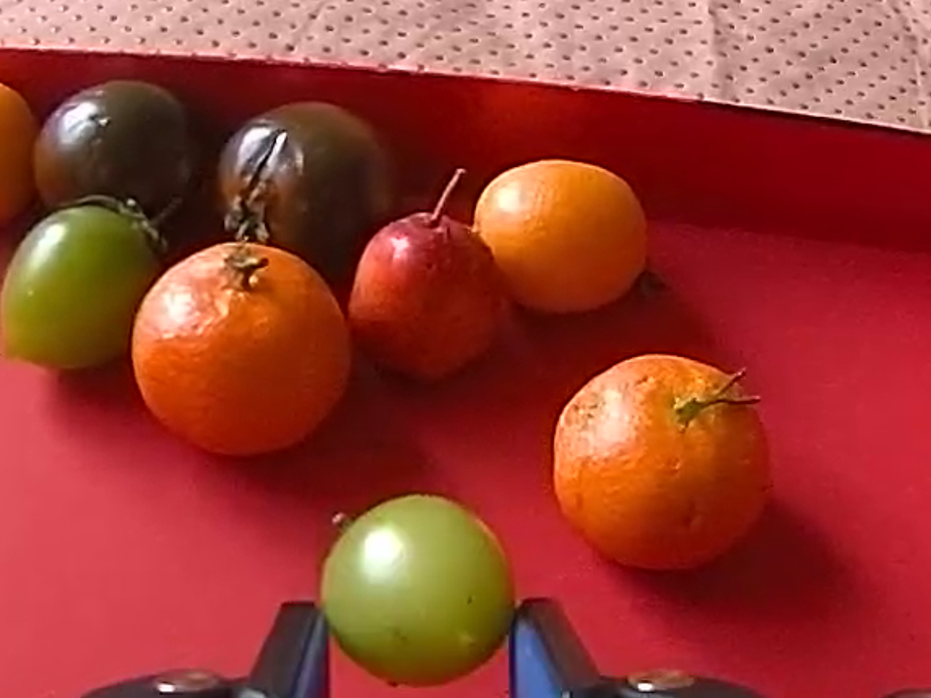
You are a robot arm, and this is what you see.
estimated width of the big orange @ column 242, row 353	40 millimeters.
